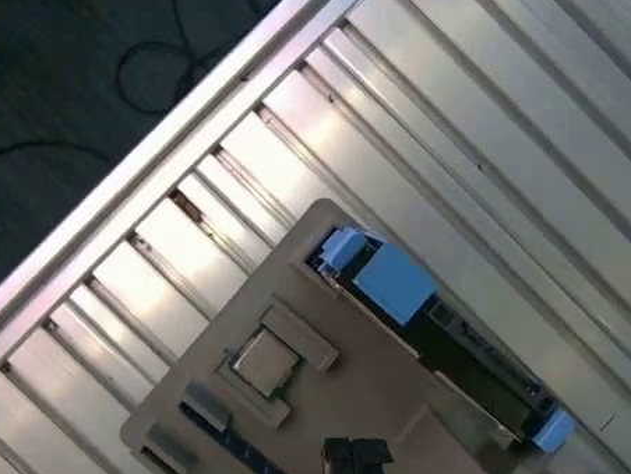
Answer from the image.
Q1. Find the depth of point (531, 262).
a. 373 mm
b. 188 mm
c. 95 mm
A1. a

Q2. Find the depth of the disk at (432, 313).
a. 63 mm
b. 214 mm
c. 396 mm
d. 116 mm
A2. b

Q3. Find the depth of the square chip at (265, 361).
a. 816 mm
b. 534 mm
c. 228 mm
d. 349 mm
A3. d

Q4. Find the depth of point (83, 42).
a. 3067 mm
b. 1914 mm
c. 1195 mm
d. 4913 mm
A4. c

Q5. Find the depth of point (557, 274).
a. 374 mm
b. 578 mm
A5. a

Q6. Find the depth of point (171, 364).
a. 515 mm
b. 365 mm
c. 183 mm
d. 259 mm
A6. b

